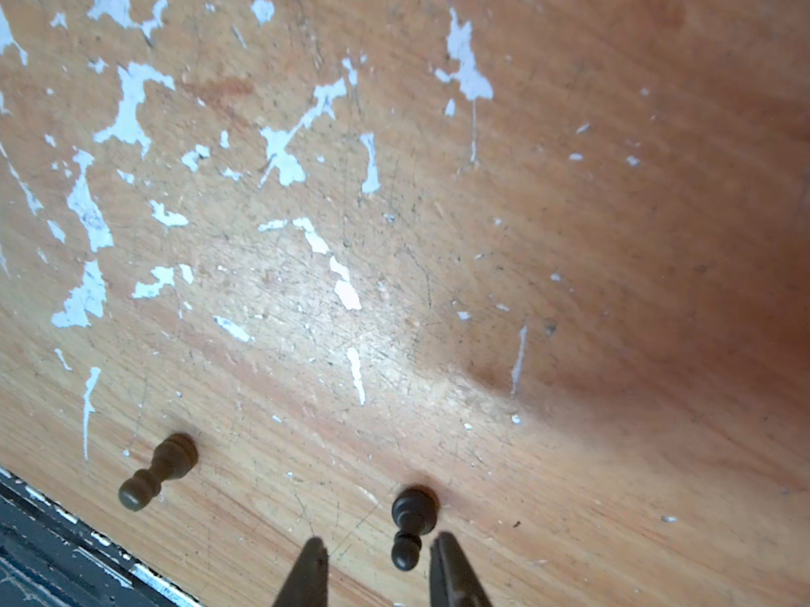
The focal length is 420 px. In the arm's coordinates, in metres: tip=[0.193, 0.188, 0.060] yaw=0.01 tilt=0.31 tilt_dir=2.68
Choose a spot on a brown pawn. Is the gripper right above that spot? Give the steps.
Brown pawn: pixel (156, 472)
Where the gripper would land: (426, 432)
Offset right in the picture ≈ -0.099 m
Offset up in the picture ≈ -0.025 m
Picture right, in the arm's axes = (cos(yaw), sin(yaw)) = (cos(0.01), sin(0.01)) = (1.000, 0.010)
Picture up, in the arm's axes = (-sin(yaw), cos(yaw)) = (-0.010, 1.000)
Move = offset right * picture right + offset up * picture up = -0.099 * (1.000, 0.010) + (-0.025) * (-0.010, 1.000) = (-0.099, -0.026) m
Goal = tip + move = (0.193, 0.188) + (-0.099, -0.026) = (0.094, 0.162) m
Length of the move = sqrt((-0.099)^2 + (-0.026)^2) = 0.102 m
Lined up (within 0.02 m)? 0.102 >= 0.02, so no
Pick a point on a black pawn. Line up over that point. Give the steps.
Black pawn: pixel (408, 524)
Where the gripper would land: (426, 432)
Offset right in the picture ≈ -0.002 m
Offset up in the picture ≈ -0.027 m
Picture right, in the arm's axes = (cos(yaw), sin(yaw)) = (cos(0.01), sin(0.01)) = (1.000, 0.010)
Picture up, in the arm's axes = (-sin(yaw), cos(yaw)) = (-0.010, 1.000)
Move = offset right * picture right + offset up * picture up = -0.002 * (1.000, 0.010) + (-0.027) * (-0.010, 1.000) = (-0.002, -0.027) m
Goal = tip + move = (0.193, 0.188) + (-0.002, -0.027) = (0.191, 0.161) m
Length of the move = sqrt((-0.002)^2 + (-0.027)^2) = 0.027 m
Lined up already (within 0.02 m)? 0.027 >= 0.02, so no
